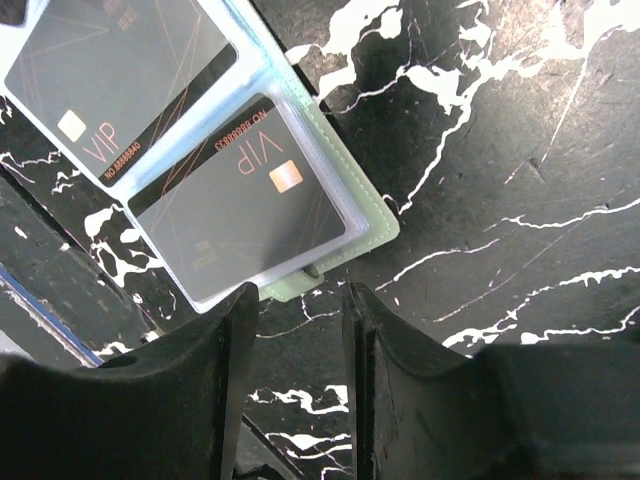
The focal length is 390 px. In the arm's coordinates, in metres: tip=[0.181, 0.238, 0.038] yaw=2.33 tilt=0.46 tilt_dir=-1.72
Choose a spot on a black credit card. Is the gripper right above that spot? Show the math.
Black credit card: at (107, 72)
Where the gripper would land: (310, 268)
Gap right in the picture ≈ -0.075 m
Gap up in the picture ≈ 0.072 m
Picture right, in the arm's axes = (cos(yaw), sin(yaw)) = (cos(2.33), sin(2.33)) = (-0.688, 0.725)
Picture up, in the arm's axes = (-sin(yaw), cos(yaw)) = (-0.725, -0.688)
Move = gap right × picture right + gap up × picture up = -0.075 × (-0.688, 0.725) + 0.072 × (-0.725, -0.688) = (-0.001, -0.104) m
New position = tip + move = (0.181, 0.238) + (-0.001, -0.104) = (0.180, 0.134) m
Length of the move = √((-0.001)² + (-0.104)²) = 0.104 m
Lined up (within 0.02 m)? 0.104 ≥ 0.02, so no
